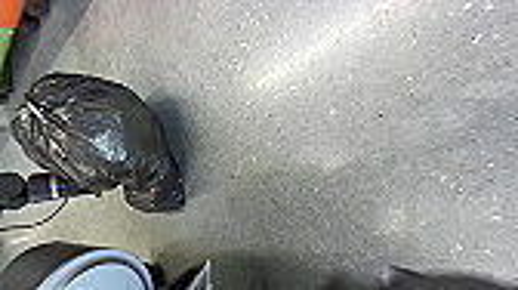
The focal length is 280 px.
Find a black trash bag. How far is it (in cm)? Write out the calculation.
Pixel: (87, 128)
Opposite edges: (86, 185), (132, 94)
Apparent span = √((132 - 86)² + (185 - 94)²) = 102 px
True span ≈ 17.7 cm
Distance = focal length × true span / apparent span = 280 × 17.7 / 102 = 48.6 cm
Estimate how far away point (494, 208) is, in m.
0.30
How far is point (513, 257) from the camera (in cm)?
29.2
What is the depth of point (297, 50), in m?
0.42
